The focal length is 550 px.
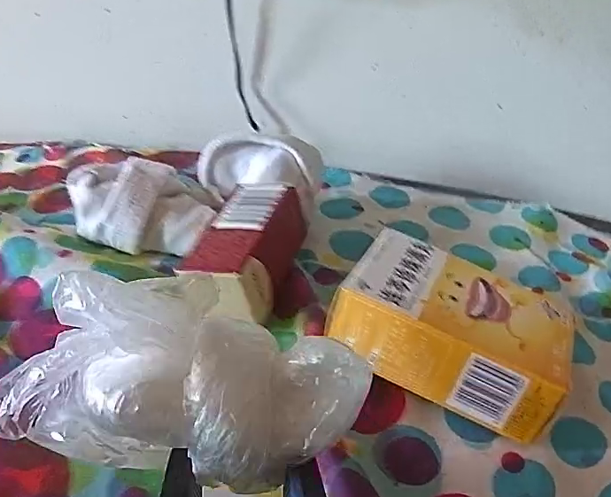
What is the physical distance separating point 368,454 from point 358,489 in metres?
0.02

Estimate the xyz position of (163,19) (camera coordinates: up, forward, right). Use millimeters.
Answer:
(147, 317, -85)

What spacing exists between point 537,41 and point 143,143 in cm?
26.8

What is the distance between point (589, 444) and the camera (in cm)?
18.1

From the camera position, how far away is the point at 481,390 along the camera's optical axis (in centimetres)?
17.5

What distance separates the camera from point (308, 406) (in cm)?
10.8

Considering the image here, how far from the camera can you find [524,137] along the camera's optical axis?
1.073ft

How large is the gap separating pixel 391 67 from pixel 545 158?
0.375ft

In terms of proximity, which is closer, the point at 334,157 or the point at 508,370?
the point at 508,370

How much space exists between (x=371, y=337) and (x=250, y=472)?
89 millimetres

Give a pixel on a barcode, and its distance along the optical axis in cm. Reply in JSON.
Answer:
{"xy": [488, 391], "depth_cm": 17.4}

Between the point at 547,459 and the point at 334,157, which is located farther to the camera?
the point at 334,157

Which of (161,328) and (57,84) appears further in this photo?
(57,84)

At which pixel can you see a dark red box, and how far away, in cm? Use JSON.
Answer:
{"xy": [252, 231], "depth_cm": 21.7}

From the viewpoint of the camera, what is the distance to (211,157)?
0.26 metres

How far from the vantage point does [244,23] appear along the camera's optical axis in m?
0.31

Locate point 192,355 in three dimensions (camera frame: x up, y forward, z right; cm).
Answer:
(-2.2, 11.1, -2.4)

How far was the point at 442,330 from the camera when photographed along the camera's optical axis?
17.5 centimetres

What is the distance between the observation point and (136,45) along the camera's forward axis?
0.33m

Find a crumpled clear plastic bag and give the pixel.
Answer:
[190,373]
